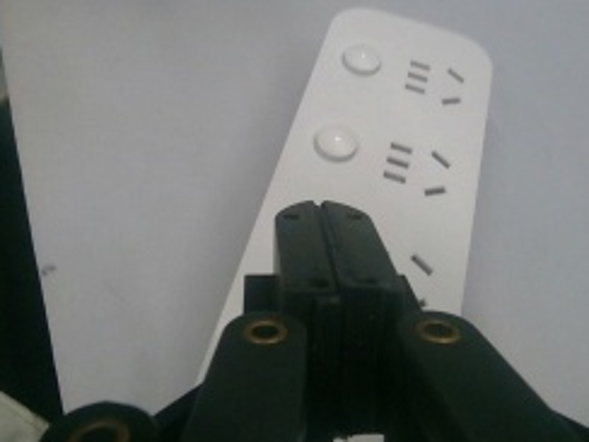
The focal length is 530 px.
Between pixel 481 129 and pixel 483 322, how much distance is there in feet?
0.23

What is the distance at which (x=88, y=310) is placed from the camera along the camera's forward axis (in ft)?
0.57

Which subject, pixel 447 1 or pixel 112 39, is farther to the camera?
pixel 447 1

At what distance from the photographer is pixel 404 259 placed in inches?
6.48

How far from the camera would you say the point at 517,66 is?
26.3 cm

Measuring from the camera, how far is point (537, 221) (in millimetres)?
219

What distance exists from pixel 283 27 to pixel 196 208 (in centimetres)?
10.9

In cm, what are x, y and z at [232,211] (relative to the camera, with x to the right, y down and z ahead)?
(-2.4, -0.4, 19.9)

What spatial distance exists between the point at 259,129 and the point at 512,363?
5.13 inches

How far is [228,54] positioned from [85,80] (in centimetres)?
6.4

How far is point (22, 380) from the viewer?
0.638 feet

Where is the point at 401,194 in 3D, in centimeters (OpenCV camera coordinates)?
(3.5, -0.9, 17.6)

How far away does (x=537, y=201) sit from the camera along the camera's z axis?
22.4 centimetres

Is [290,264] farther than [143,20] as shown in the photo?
No

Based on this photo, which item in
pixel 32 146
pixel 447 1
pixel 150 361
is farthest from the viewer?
pixel 447 1

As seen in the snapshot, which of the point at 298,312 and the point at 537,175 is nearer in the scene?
the point at 298,312

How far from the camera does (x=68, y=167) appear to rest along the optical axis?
19.7 cm

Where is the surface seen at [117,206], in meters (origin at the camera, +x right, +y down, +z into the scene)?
(-0.067, -0.005, 0.193)

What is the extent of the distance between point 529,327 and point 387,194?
0.07 meters

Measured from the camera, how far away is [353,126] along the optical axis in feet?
0.61

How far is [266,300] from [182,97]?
0.16 metres

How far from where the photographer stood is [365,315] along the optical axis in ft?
0.25

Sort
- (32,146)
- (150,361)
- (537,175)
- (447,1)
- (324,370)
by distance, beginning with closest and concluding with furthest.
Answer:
(324,370)
(150,361)
(32,146)
(537,175)
(447,1)
